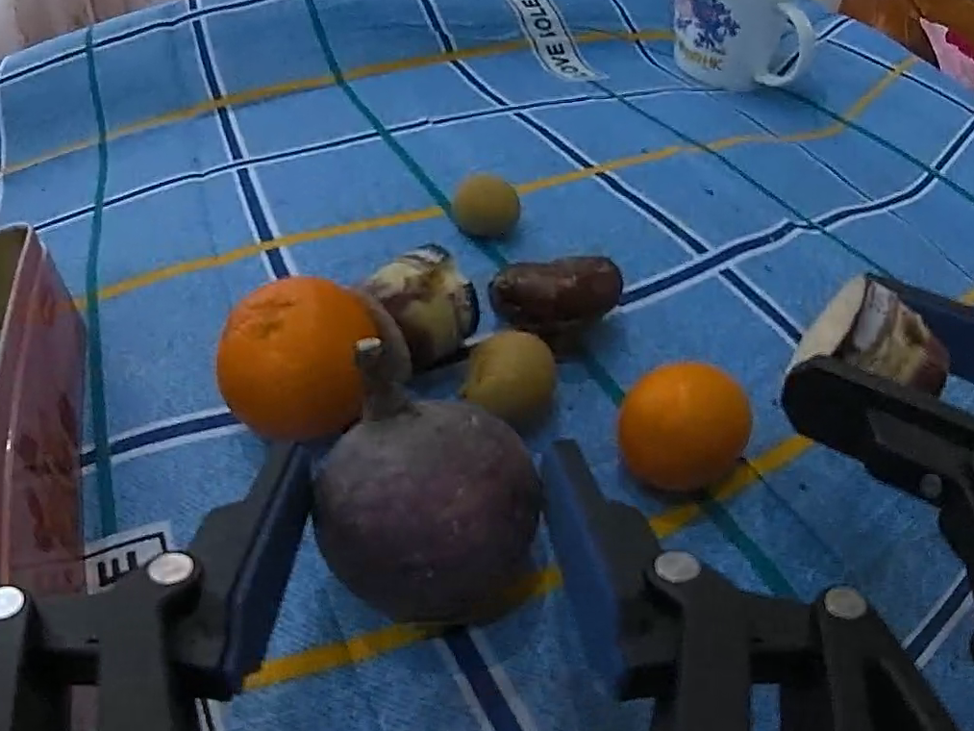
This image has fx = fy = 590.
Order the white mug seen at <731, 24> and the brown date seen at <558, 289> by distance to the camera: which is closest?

The brown date.

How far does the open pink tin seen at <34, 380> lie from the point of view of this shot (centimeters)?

14.0 centimeters.

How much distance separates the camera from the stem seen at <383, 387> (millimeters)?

114 millimeters.

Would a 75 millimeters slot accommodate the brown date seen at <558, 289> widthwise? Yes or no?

Yes.

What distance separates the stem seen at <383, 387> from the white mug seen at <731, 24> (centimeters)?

37.1 centimeters.

